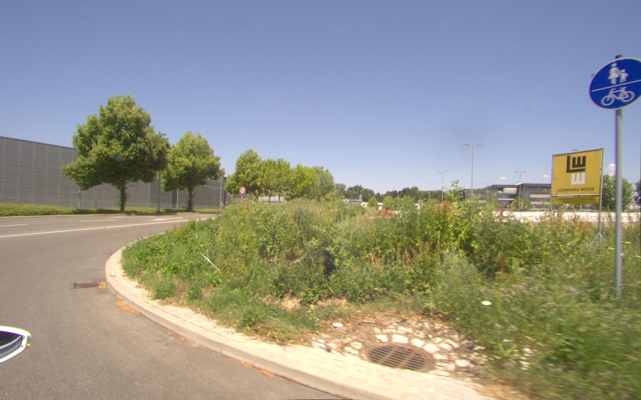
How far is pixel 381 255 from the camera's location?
24.5ft

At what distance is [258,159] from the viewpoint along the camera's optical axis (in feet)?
188

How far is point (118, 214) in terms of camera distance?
28.2m

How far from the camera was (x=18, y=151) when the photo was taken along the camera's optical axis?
35.5m

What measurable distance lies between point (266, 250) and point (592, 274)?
6.04 meters

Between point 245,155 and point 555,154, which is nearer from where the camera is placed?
point 555,154

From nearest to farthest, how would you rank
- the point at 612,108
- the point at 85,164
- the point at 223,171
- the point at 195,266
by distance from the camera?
the point at 612,108, the point at 195,266, the point at 85,164, the point at 223,171

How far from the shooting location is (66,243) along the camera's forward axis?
1222 centimetres

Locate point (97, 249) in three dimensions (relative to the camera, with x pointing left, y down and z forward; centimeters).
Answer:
(791, 147, 1160)

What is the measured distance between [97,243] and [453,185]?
13.0m

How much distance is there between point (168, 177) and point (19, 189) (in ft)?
52.2

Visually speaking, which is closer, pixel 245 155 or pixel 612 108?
pixel 612 108

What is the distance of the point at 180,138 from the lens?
39.1 m

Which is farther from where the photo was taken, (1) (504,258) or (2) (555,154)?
(2) (555,154)

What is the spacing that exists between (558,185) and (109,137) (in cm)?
3110

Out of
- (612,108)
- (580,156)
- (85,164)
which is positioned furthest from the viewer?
(85,164)

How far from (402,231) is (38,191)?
4506 cm

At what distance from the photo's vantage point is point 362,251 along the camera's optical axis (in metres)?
7.40

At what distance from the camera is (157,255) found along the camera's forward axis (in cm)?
992

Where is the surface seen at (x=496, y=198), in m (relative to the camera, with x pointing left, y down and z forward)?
(-4.51, -0.19, 8.43)

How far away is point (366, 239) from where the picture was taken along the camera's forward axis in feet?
24.8

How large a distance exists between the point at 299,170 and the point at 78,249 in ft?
174

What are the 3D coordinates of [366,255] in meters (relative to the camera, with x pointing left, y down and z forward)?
(-1.02, 1.06, 7.33)
